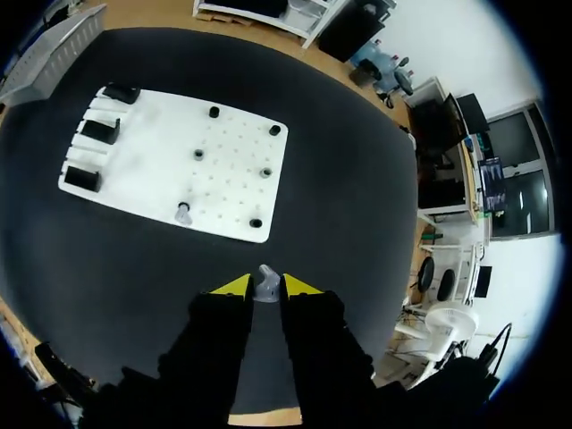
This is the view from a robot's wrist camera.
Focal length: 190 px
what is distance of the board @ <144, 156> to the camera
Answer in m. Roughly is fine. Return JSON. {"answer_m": 0.17}
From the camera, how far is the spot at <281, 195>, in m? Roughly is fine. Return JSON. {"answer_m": 0.24}
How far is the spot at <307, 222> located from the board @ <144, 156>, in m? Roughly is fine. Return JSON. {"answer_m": 0.22}
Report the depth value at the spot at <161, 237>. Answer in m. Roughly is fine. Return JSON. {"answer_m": 0.18}
